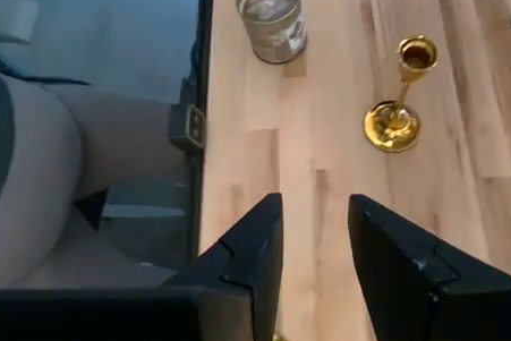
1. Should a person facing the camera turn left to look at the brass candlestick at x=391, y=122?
yes
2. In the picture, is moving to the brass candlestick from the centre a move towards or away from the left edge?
away from
